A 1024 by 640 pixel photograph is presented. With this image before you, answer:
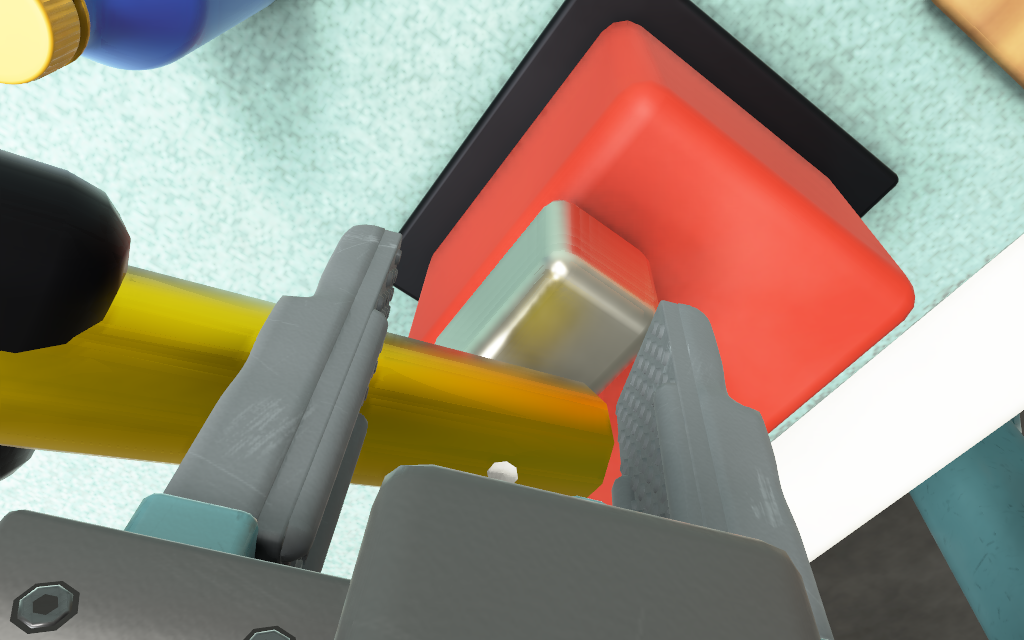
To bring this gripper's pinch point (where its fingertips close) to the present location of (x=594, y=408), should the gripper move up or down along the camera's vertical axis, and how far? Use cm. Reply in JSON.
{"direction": "down", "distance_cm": 2.3}

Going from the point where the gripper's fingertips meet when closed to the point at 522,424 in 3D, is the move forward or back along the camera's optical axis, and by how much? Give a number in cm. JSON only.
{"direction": "forward", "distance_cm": 2.9}

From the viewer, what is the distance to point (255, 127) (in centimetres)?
38.5

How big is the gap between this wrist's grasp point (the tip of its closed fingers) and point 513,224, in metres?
0.133

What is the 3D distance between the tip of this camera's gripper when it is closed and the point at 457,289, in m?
0.151

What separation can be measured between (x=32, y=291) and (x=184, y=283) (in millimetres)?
35

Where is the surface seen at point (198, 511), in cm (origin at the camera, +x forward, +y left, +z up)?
(8.3, 3.3, -2.0)

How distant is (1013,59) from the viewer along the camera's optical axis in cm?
33.8

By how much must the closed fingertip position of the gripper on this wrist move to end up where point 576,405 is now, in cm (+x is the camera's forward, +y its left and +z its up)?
(4.6, -1.6, -2.1)

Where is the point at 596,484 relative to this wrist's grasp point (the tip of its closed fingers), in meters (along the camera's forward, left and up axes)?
(0.049, -0.021, -0.042)

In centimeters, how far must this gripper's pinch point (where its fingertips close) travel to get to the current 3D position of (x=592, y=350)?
8.6

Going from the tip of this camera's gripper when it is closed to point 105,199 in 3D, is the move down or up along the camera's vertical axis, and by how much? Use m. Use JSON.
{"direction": "up", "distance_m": 0.020}

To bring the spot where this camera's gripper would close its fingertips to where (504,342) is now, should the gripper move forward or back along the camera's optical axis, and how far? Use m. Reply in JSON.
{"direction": "forward", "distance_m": 0.082}

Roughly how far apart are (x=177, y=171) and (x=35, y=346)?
302 millimetres

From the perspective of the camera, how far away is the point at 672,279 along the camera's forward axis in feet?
0.928

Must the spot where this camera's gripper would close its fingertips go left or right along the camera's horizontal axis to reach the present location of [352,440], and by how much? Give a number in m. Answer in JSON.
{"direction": "left", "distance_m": 0.028}

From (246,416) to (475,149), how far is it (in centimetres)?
29.4

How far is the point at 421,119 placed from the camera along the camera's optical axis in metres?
0.379

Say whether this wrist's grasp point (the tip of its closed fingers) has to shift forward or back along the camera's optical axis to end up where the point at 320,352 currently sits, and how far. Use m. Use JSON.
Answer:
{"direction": "back", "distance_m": 0.046}

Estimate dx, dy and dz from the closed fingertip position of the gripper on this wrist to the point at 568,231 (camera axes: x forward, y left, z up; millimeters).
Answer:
(83, -17, 28)
